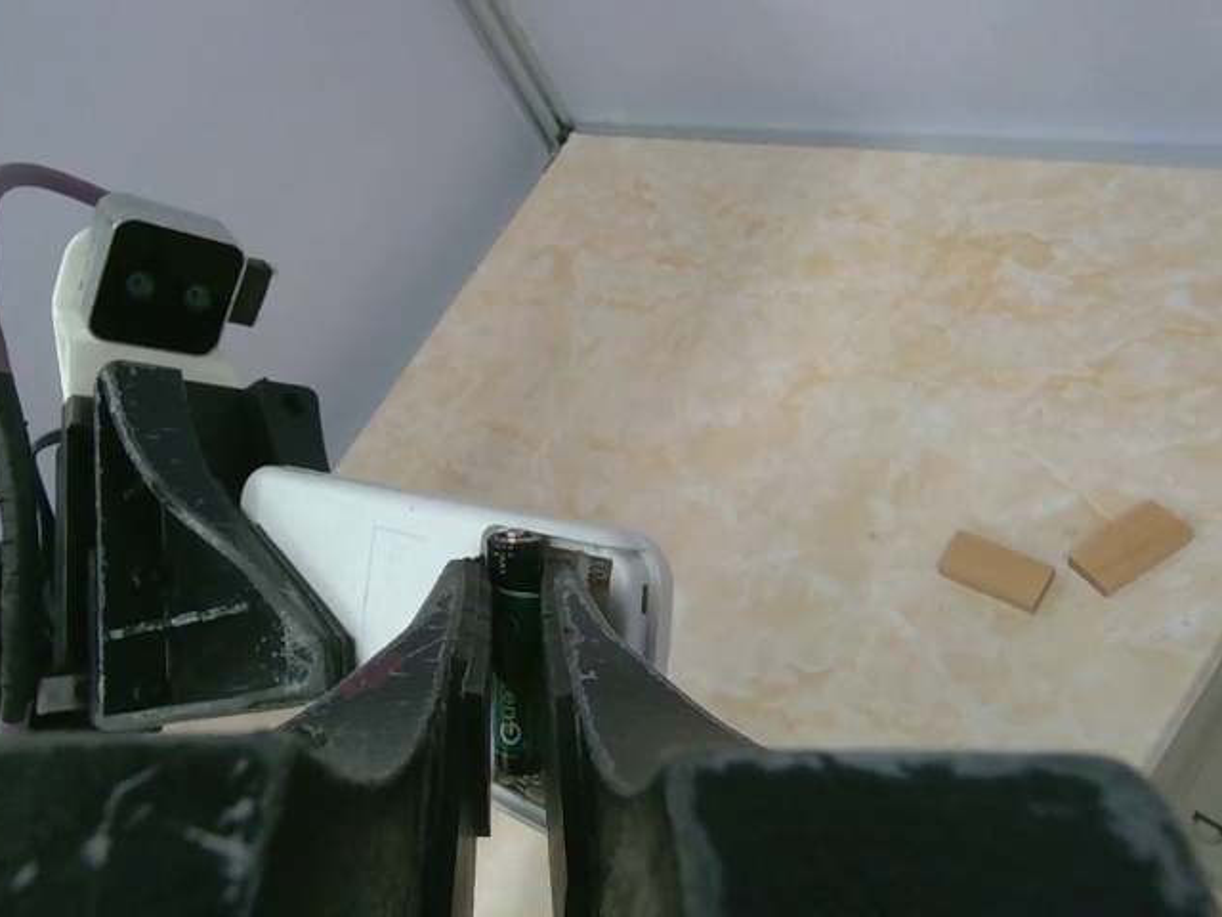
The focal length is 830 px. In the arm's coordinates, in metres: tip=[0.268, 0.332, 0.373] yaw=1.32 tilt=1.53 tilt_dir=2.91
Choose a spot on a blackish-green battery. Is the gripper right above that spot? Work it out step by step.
Blackish-green battery: pixel (512, 660)
Where the gripper would land: (857, 899)
Gap right in the picture ≈ 0.002 m
Gap up in the picture ≈ -0.018 m (measured parallel to the ground, though from here the point appears above the landing spot)
Picture right, in the arm's axes = (cos(yaw), sin(yaw)) = (cos(1.32), sin(1.32)) = (0.248, 0.969)
Picture up, in the arm's axes = (-sin(yaw), cos(yaw)) = (-0.969, 0.248)
Move = gap right · picture right + gap up · picture up = 0.002 · (0.248, 0.969) + (-0.018) · (-0.969, 0.248) = (0.018, -0.003) m
Target = tip + move = (0.268, 0.332) + (0.018, -0.003) = (0.286, 0.329) m
Length of the move = √(0.018² + (-0.003)²) = 0.018 m
Lined up (within 0.02 m)? 0.018 < 0.02, so yes
